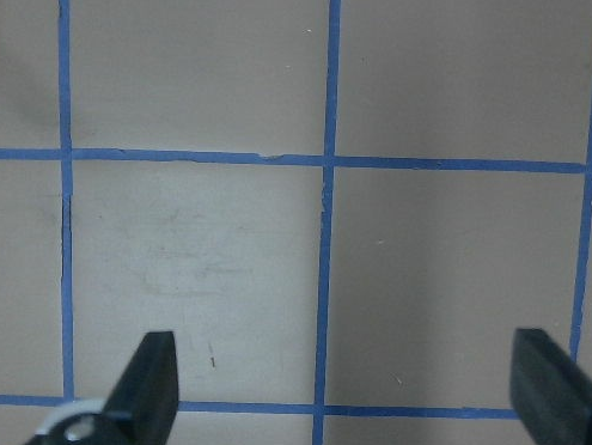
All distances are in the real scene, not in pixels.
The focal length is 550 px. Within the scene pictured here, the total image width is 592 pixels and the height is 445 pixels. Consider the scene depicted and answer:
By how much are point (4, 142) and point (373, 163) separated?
339 millimetres

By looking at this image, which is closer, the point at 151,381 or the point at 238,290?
the point at 151,381

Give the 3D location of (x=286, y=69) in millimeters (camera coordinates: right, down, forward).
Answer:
(-9, -138, 501)

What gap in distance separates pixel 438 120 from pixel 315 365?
0.832 ft

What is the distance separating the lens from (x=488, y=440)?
1.725 feet

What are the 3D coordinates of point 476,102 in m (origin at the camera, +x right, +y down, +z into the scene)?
(0.164, -0.110, 0.503)

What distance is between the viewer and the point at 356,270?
515mm

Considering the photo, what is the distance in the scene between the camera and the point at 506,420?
1.721 feet

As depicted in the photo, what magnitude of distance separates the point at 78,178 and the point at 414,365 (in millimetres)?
356

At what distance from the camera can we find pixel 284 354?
1.707 ft

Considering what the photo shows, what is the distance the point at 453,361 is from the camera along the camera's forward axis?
521mm

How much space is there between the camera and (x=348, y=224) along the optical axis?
511 mm

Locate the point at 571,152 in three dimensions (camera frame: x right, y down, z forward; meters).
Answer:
(0.252, -0.064, 0.507)

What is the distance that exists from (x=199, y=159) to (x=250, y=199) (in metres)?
0.059

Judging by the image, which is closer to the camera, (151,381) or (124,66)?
(151,381)

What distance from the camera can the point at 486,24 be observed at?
0.498 metres

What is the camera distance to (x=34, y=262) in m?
0.514

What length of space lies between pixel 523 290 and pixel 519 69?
0.663 feet

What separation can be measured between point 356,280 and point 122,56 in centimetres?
29.6

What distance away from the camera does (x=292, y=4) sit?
1.628 ft
